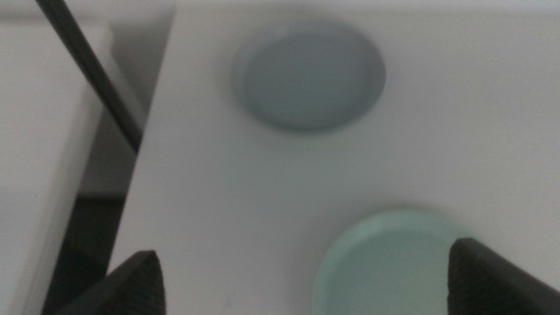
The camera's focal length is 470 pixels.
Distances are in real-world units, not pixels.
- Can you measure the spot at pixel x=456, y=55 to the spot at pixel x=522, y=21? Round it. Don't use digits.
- Four inches
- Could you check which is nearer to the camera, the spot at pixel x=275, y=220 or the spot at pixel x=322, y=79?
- The spot at pixel x=275, y=220
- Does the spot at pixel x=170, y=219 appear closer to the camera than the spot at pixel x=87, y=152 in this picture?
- Yes
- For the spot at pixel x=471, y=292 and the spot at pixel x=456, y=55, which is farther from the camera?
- The spot at pixel x=456, y=55
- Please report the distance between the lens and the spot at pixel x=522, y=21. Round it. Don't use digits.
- Twenty-two inches
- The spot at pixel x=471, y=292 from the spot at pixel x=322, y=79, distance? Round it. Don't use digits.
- Eighteen inches
